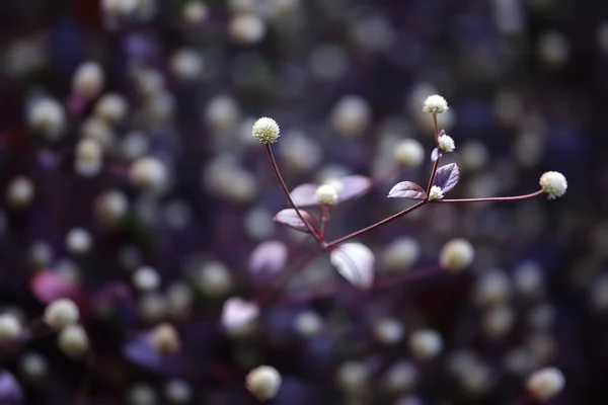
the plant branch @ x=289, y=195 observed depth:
41.0 centimetres
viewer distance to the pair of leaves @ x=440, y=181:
40.1 centimetres
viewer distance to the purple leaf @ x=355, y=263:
42.3 centimetres
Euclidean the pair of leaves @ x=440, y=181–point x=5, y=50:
32.5 centimetres
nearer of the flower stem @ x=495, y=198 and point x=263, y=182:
the flower stem @ x=495, y=198
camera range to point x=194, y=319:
53.1 centimetres
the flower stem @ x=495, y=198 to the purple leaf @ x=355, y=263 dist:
6.5 centimetres
